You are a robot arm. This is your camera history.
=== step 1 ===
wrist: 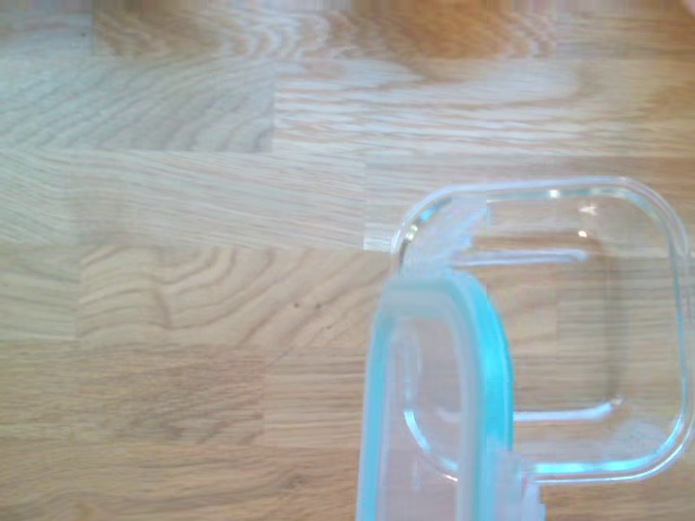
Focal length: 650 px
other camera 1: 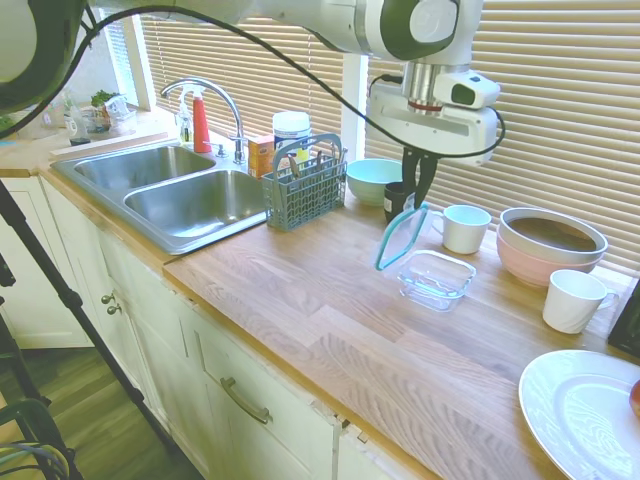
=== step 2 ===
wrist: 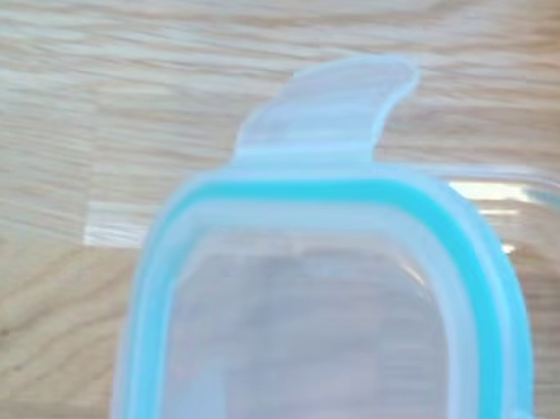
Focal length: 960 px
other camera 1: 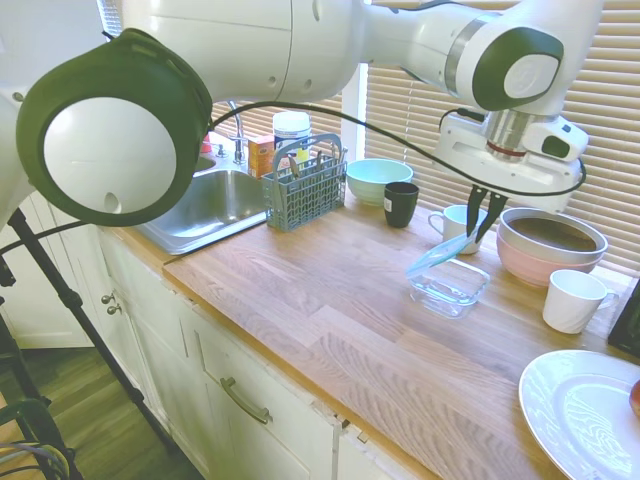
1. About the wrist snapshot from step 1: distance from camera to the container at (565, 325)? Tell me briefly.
Looks like 33.5 centimetres.
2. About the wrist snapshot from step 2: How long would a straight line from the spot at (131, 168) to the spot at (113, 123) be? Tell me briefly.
Straight line: 1.6 centimetres.
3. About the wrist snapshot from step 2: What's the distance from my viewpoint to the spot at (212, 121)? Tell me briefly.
Approximately 31.4 centimetres.
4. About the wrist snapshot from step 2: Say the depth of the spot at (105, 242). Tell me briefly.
Approximately 31.8 centimetres.
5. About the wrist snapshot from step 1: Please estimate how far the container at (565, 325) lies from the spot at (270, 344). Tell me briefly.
roughly 15.2 centimetres
